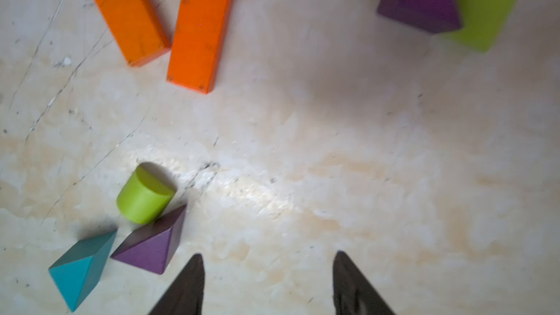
The TCP, moving up or down in the tool frame to center on the purple triangle at pixel column 417, row 2, needs to go 87 millimetres up.
Compared with the fingertips, the purple triangle at pixel column 417, row 2 sits off to the side by 87 millimetres right.
Relative to the jaws, the side-to-side position of the lime-green rounded stub at pixel column 145, row 196 is 90 millimetres left.
